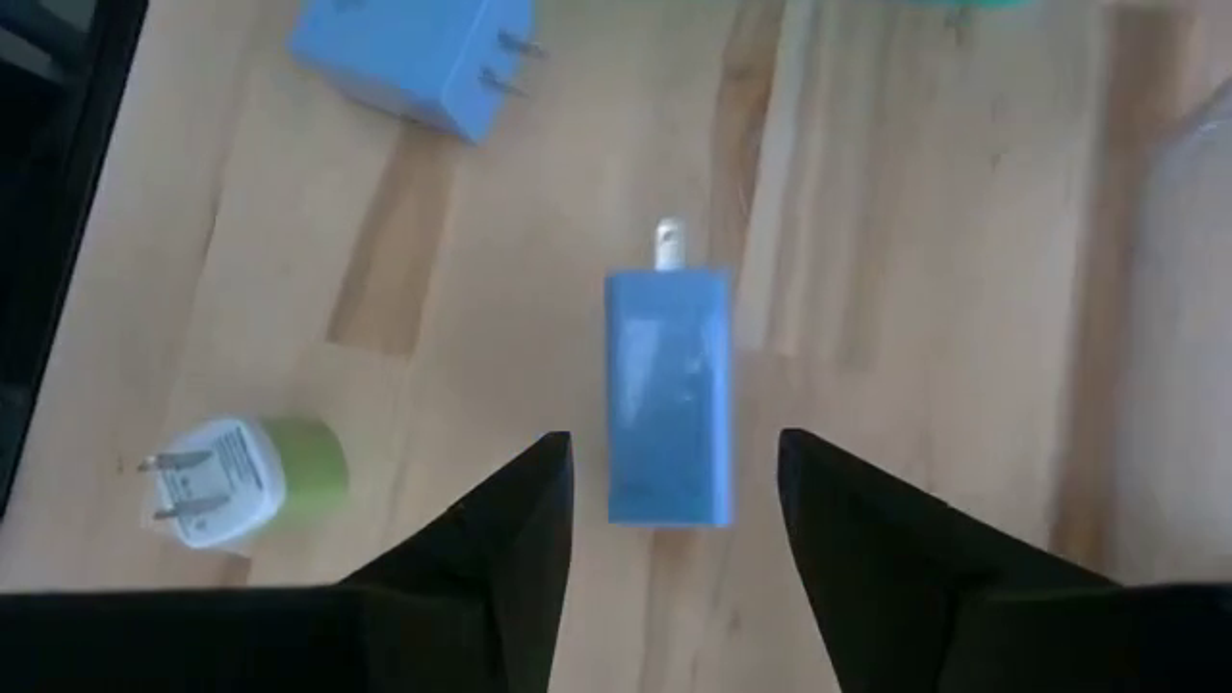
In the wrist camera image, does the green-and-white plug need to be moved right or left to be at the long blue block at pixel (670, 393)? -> right
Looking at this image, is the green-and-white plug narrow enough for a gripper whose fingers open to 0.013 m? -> nope
